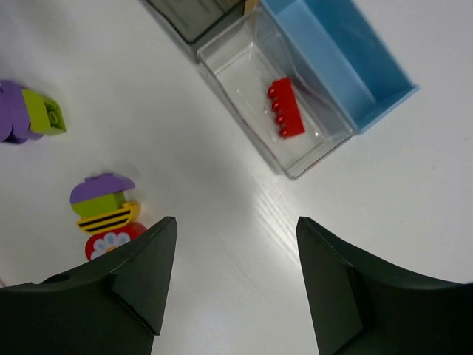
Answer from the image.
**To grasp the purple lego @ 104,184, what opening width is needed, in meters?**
0.022m

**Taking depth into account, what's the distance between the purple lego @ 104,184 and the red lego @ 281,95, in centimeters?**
21.5cm

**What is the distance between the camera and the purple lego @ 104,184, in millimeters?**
314mm

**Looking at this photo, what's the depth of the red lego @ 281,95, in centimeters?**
31.6cm

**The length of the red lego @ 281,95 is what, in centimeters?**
6.3cm

